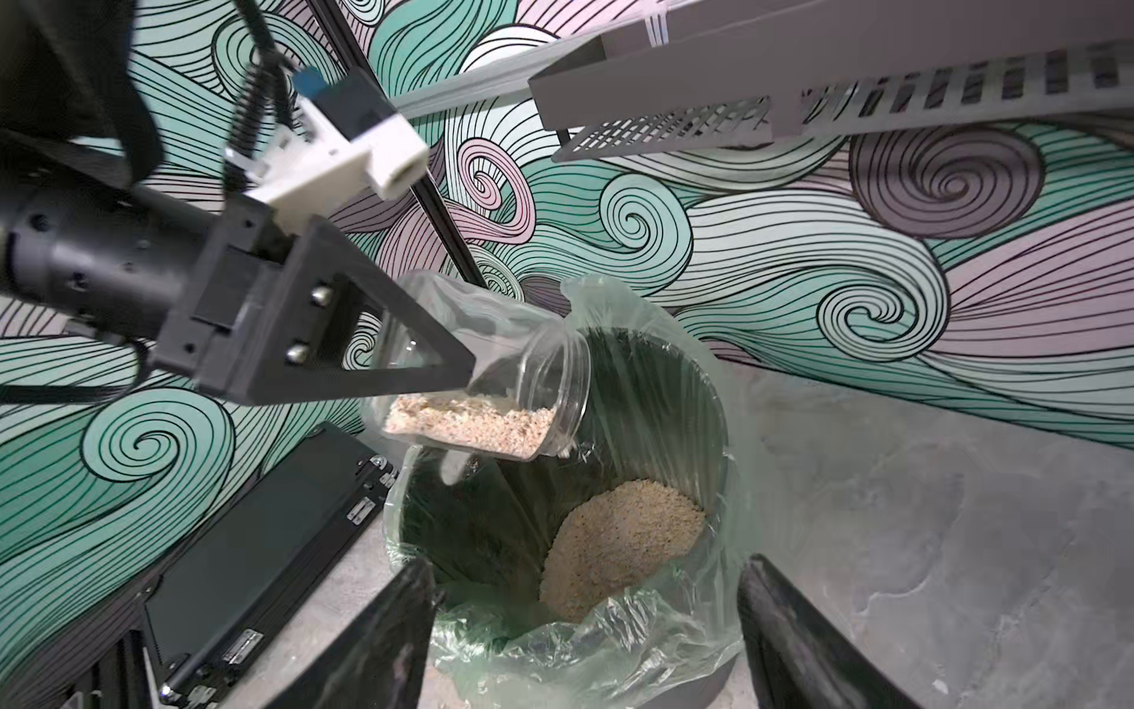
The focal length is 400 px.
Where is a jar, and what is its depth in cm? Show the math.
Pixel: (514, 417)
Edge pixels: (462, 449), (505, 296)
Size in pixels = sqrt((505 - 462)^2 + (449 - 296)^2) = 159 px
Actual size ≈ 7.9 cm
Depth = focal length * actual size / size in pixels = 400 * 7.9 / 159 = 19.9 cm
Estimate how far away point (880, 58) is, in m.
0.190
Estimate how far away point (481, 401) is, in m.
0.193
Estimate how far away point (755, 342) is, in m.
0.545
